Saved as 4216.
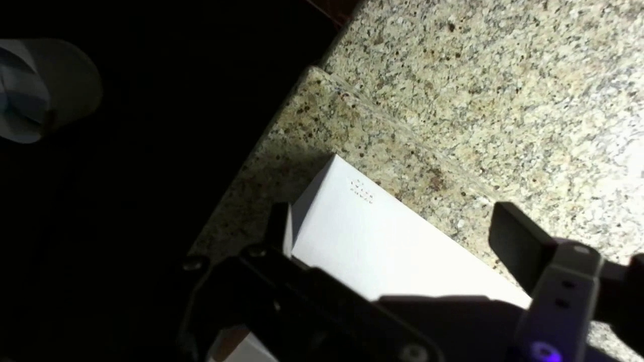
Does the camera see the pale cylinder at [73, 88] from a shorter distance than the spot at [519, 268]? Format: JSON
{"estimate": false}
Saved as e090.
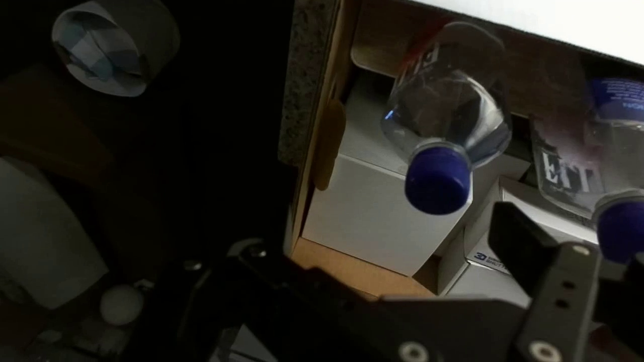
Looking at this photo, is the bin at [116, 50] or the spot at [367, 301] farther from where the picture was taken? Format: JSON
{"estimate": "bin at [116, 50]"}
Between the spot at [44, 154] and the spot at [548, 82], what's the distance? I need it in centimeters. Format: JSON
{"estimate_cm": 173.4}
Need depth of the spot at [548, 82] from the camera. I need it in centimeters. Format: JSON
{"estimate_cm": 29.9}
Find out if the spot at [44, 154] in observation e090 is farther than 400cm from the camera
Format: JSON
{"estimate": false}
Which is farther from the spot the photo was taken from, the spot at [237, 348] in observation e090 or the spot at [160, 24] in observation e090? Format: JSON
{"estimate": "spot at [237, 348] in observation e090"}
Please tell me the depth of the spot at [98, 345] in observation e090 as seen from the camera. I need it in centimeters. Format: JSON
{"estimate_cm": 296.4}
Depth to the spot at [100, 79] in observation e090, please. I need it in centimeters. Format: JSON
{"estimate_cm": 160.2}
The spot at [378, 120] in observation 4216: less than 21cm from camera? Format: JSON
{"estimate": false}
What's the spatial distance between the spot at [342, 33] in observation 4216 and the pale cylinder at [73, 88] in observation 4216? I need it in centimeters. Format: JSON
{"estimate_cm": 136.9}
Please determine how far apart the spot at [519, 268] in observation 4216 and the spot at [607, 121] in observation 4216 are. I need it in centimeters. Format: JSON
{"estimate_cm": 56.8}
